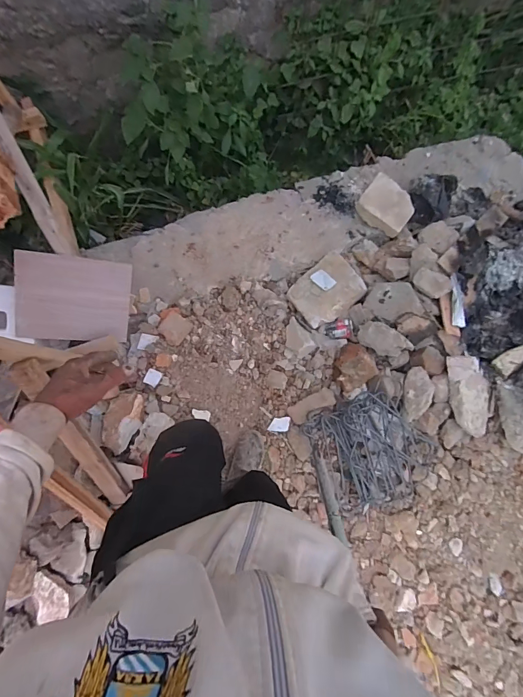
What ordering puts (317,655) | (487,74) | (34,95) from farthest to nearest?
(487,74) → (34,95) → (317,655)

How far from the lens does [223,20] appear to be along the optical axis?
4.820 ft

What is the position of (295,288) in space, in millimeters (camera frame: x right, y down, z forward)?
(135, -238, 1465)

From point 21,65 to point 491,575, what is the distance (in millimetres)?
2677

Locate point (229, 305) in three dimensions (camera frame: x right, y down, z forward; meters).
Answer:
(-0.128, -0.170, 1.474)

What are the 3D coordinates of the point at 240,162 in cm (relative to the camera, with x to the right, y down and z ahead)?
(-11.0, -95.4, 189.7)

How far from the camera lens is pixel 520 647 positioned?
1407 mm

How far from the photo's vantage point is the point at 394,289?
1.374 meters

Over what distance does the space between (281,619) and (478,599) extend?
160.5 centimetres

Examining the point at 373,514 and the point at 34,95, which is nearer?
the point at 373,514

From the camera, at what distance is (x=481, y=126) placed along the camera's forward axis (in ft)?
6.740

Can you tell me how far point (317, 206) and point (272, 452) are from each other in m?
1.012

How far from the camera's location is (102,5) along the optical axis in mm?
1305

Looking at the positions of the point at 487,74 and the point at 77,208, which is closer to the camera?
the point at 77,208

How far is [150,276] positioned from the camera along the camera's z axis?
148.0 centimetres

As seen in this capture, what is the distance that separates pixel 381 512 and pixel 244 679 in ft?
4.445

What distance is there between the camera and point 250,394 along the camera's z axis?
1.437 m

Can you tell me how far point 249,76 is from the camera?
153.4cm

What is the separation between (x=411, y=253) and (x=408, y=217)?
0.144 metres

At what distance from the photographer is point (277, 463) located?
4.539 ft

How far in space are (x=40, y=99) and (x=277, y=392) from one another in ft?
5.150

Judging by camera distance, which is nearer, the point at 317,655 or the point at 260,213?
the point at 317,655

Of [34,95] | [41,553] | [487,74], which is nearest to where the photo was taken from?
[41,553]
